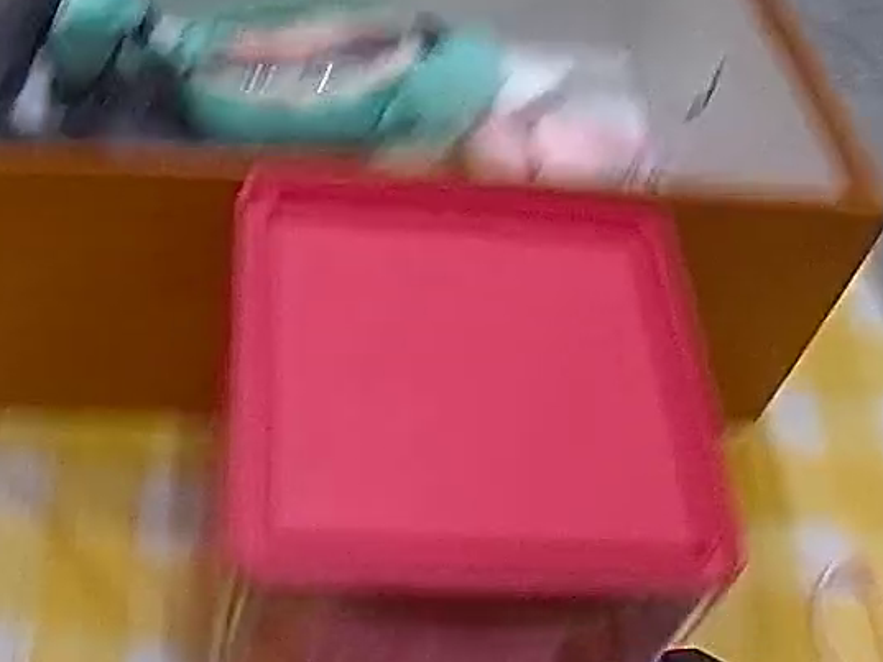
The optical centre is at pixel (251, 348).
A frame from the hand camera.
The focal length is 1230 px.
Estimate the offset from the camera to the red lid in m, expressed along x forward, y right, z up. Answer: (0.274, 0.045, -0.006)
